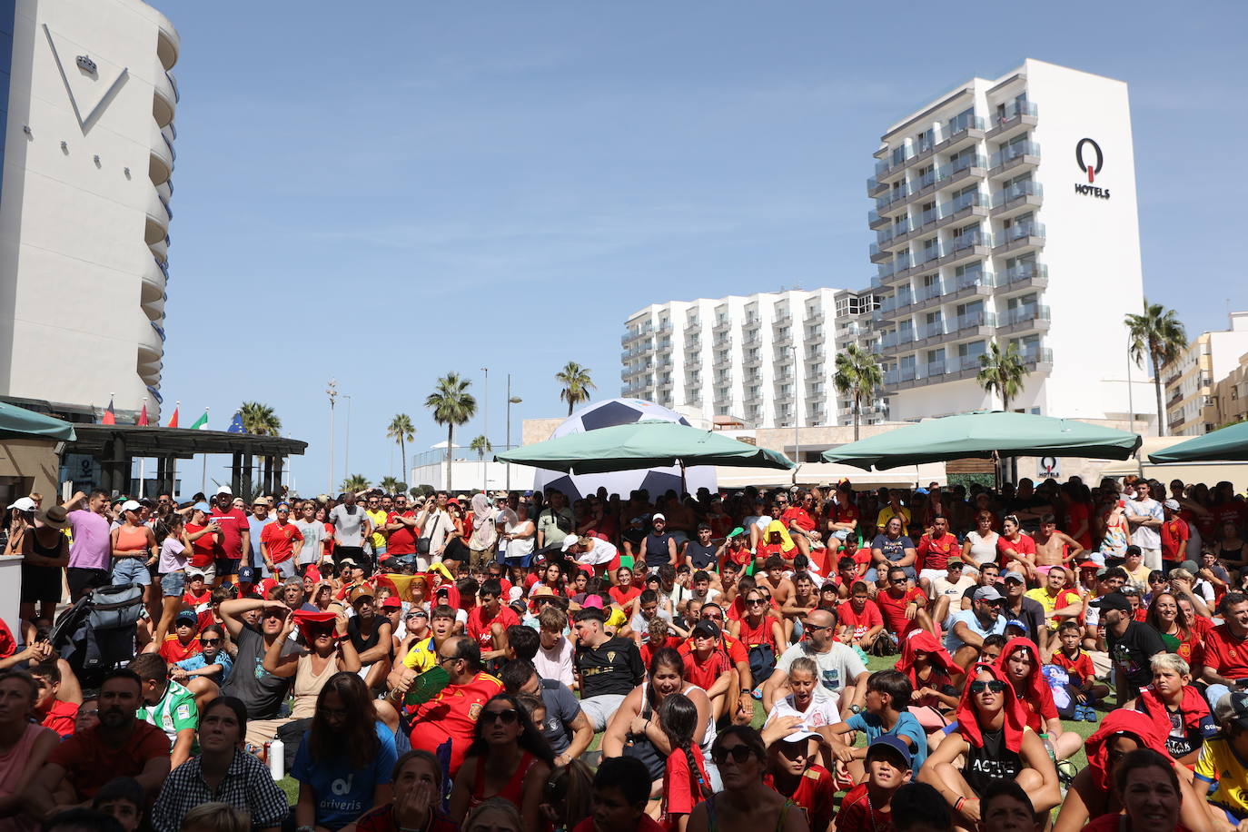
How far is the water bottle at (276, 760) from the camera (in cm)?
718.4
